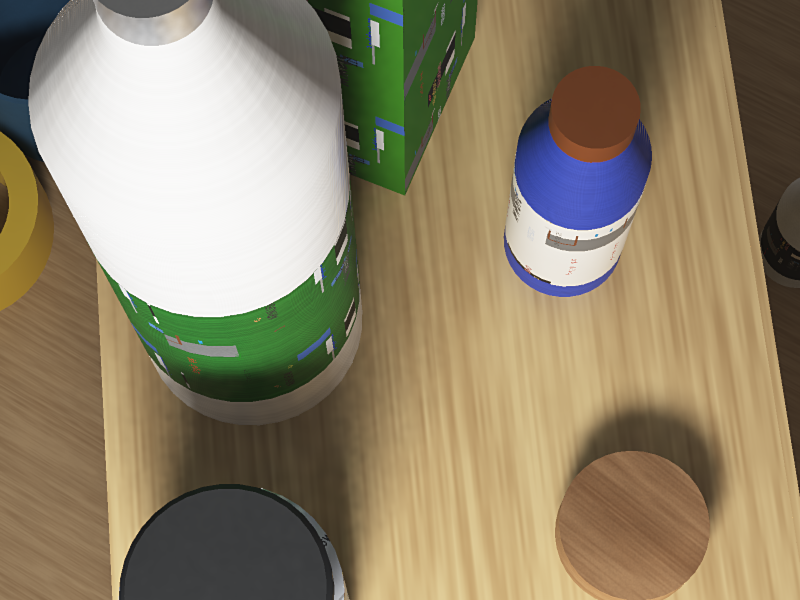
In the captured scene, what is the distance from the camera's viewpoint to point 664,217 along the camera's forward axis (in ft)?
2.449

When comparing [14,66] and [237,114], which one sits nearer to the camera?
[237,114]

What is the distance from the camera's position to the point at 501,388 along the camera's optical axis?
72.6 cm

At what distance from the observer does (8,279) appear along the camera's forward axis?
40.62 inches

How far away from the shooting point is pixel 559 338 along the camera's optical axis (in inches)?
28.82

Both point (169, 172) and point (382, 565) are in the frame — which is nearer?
point (169, 172)

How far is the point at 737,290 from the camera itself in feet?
2.419

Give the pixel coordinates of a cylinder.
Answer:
[632,527]

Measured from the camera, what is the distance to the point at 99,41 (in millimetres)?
462

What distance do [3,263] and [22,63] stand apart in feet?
0.487

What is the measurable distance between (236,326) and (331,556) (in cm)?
8.5

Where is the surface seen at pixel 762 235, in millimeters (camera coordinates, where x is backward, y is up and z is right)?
(-1052, 37, 210)

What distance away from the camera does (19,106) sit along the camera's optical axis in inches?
39.57

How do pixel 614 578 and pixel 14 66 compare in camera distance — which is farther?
pixel 14 66

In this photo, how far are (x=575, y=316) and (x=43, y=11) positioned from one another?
1.579 ft

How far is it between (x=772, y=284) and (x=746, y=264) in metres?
0.333

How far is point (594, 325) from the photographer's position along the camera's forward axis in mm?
734

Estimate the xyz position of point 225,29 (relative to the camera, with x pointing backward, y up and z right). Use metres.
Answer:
(-0.463, 0.069, -0.044)
